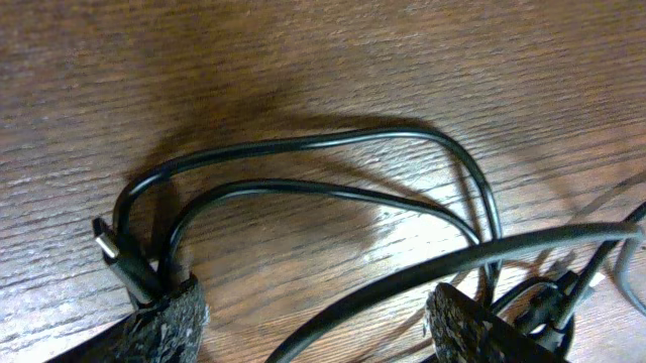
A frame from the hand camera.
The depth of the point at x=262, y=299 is 10.4 cm.
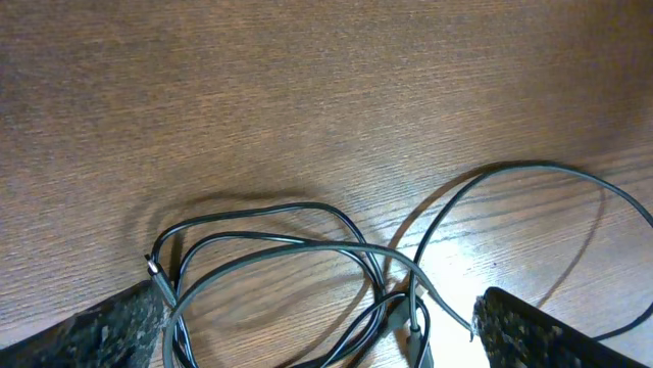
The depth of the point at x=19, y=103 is 13.5 cm.
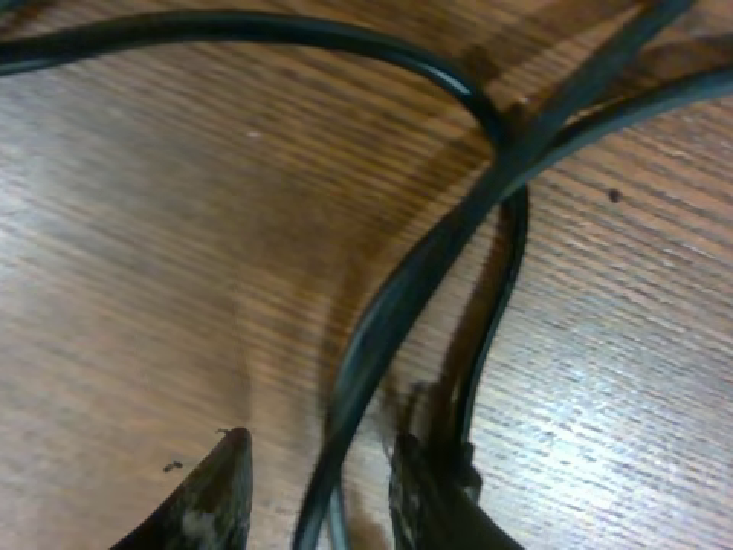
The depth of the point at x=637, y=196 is 8.4 cm.
